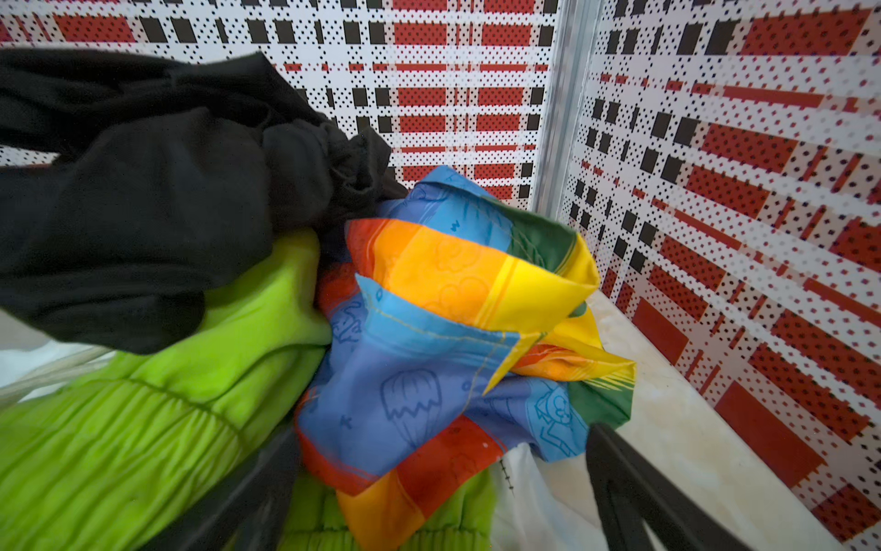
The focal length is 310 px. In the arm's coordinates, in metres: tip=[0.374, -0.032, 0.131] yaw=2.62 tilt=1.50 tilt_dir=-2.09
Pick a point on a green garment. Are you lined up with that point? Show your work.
Green garment: pixel (457, 526)
Where the gripper would land, going straight down: (441, 541)
Error right in the picture: about 0.007 m
Error up in the picture: about 0.004 m
Picture right, in the arm's axes = (cos(yaw), sin(yaw)) = (cos(2.62), sin(2.62)) = (-0.867, 0.498)
Picture up, in the arm's axes = (-sin(yaw), cos(yaw)) = (-0.498, -0.867)
Move = error right * picture right + error up * picture up = 0.007 * (-0.867, 0.498) + 0.004 * (-0.498, -0.867) = (-0.008, 0.000) m
New position = tip + move = (0.374, -0.032) + (-0.008, 0.000) = (0.366, -0.032) m
Length of the move = sqrt((-0.008)^2 + 0.000^2) = 0.008 m
Lined up (within 0.02 m)? 0.008 < 0.02, so yes
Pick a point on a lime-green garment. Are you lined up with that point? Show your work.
Lime-green garment: pixel (114, 450)
Where the gripper would land, going straight down: (441, 541)
Error right in the picture: about -0.085 m
Error up in the picture: about -0.009 m (measured parallel to the ground, though from here the point appears above the landing spot)
Picture right, in the arm's axes = (cos(yaw), sin(yaw)) = (cos(2.62), sin(2.62)) = (-0.867, 0.498)
Picture up, in the arm's axes = (-sin(yaw), cos(yaw)) = (-0.498, -0.867)
Move = error right * picture right + error up * picture up = -0.085 * (-0.867, 0.498) + (-0.009) * (-0.498, -0.867) = (0.078, -0.035) m
New position = tip + move = (0.374, -0.032) + (0.078, -0.035) = (0.452, -0.067) m
Length of the move = sqrt(0.078^2 + (-0.035)^2) = 0.085 m
Lined up (within 0.02 m)? 0.085 >= 0.02, so no
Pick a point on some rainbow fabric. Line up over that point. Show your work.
Rainbow fabric: pixel (466, 364)
Where the gripper would land, going straight down: (441, 541)
Error right in the picture: about 0.008 m
Error up in the picture: about 0.022 m
Picture right, in the arm's axes = (cos(yaw), sin(yaw)) = (cos(2.62), sin(2.62)) = (-0.867, 0.498)
Picture up, in the arm's axes = (-sin(yaw), cos(yaw)) = (-0.498, -0.867)
Move = error right * picture right + error up * picture up = 0.008 * (-0.867, 0.498) + 0.022 * (-0.498, -0.867) = (-0.018, -0.015) m
New position = tip + move = (0.374, -0.032) + (-0.018, -0.015) = (0.356, -0.047) m
Length of the move = sqrt((-0.018)^2 + (-0.015)^2) = 0.023 m
Lined up already (within 0.02 m)? 0.023 >= 0.02, so no
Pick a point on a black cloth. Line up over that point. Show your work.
Black cloth: pixel (200, 163)
Where the gripper would land, going straight down: (441, 541)
Error right in the picture: about -0.077 m
Error up in the picture: about 0.046 m
Picture right, in the arm's axes = (cos(yaw), sin(yaw)) = (cos(2.62), sin(2.62)) = (-0.867, 0.498)
Picture up, in the arm's axes = (-sin(yaw), cos(yaw)) = (-0.498, -0.867)
Move = error right * picture right + error up * picture up = -0.077 * (-0.867, 0.498) + 0.046 * (-0.498, -0.867) = (0.044, -0.078) m
New position = tip + move = (0.374, -0.032) + (0.044, -0.078) = (0.418, -0.110) m
Length of the move = sqrt(0.044^2 + (-0.078)^2) = 0.090 m
Lined up already (within 0.02 m)? 0.090 >= 0.02, so no
